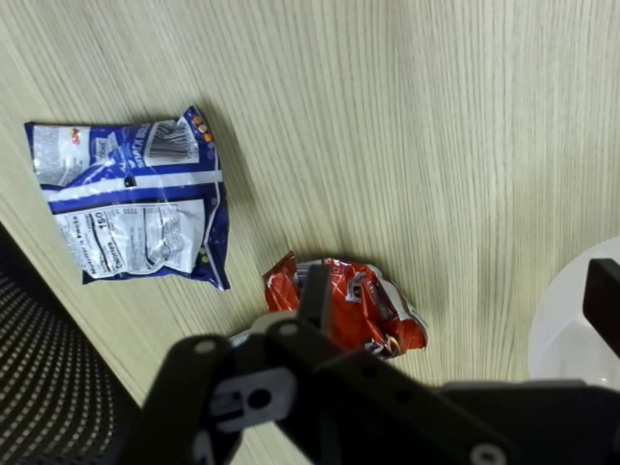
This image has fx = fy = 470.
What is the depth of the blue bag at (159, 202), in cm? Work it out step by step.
Real span ~ 12.3 cm
Endpoints: (53, 213), (225, 196)
Apparent span = sqrt((225 - 53)**2 + (213 - 196)**2) = 173 px
Distance from the camera = focal length * real span / apparent span = 470 * 12.3 / 173 = 33.4 cm
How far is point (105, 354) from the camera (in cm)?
47.5
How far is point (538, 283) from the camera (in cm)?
40.8
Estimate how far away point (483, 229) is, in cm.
37.8
